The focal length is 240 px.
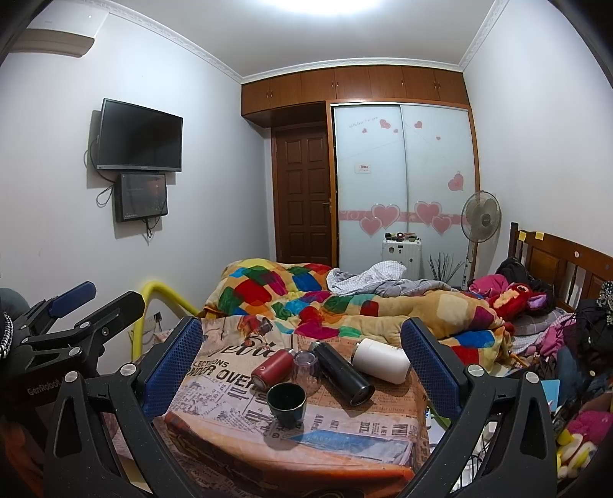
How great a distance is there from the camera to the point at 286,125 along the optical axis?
114.08 inches

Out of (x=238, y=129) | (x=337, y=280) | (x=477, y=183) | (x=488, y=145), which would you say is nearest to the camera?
(x=337, y=280)

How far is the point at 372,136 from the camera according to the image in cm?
209.1

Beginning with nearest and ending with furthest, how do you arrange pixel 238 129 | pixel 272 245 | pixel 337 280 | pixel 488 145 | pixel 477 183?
pixel 337 280 < pixel 488 145 < pixel 477 183 < pixel 238 129 < pixel 272 245

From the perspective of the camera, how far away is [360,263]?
94.29 inches

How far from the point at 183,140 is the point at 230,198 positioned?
33.64 inches

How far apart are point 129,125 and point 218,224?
128.6 centimetres

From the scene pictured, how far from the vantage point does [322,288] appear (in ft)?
4.338

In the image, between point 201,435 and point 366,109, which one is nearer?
point 201,435

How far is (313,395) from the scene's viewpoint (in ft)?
1.524

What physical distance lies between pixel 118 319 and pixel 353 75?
8.948 ft

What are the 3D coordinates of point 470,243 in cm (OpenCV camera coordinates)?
(151.6, -9.1, 169.6)

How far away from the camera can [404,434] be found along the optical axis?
319 millimetres

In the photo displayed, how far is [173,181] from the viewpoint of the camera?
155.9 centimetres

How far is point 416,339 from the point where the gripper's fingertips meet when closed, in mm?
63

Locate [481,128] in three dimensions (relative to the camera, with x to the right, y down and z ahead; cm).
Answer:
(176.2, -121.2, 153.5)

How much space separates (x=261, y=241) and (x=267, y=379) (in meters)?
2.677

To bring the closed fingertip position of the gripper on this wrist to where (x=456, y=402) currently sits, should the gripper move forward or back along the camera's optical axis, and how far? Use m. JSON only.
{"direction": "back", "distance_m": 0.069}

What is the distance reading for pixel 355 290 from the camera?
1132 mm

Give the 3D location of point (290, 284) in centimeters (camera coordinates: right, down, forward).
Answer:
(-4.7, 16.7, 126.7)

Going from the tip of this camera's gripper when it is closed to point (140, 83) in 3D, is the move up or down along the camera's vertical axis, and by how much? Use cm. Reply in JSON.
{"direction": "up", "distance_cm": 121.2}

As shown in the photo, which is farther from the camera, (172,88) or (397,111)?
(397,111)

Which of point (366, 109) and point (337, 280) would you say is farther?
point (366, 109)

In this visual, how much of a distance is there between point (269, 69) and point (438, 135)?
197.6cm

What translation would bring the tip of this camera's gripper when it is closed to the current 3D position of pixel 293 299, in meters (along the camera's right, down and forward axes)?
(-0.032, 0.196, 1.057)

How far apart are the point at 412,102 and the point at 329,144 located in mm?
1004

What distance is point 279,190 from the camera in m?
3.127
